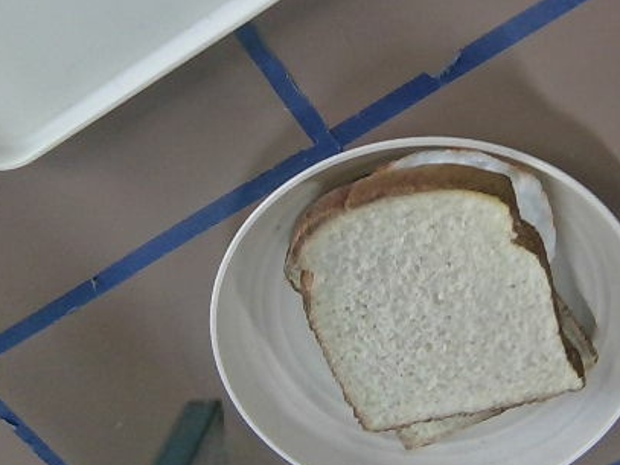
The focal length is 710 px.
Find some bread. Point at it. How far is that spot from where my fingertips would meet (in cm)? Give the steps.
Where the fingertips would meet: at (434, 412), depth: about 16.0 cm
Bread: at (418, 267), depth: about 28.2 cm
Forward = object depth - fingertip depth = 28.2 - 16.0 = 12.2 cm
Right of the fingertips: about 0.2 cm
Down from the fingertips: about -1.4 cm
Total distance = sqrt(forward^2 + right^2 + down^2) = sqrt(12.2^2 + 0.2^2 + (-1.4)^2) = 12.3 cm
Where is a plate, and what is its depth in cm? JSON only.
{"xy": [276, 377], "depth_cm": 35.4}
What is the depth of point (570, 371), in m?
0.307
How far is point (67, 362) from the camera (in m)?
0.371
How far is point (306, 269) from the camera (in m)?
0.287
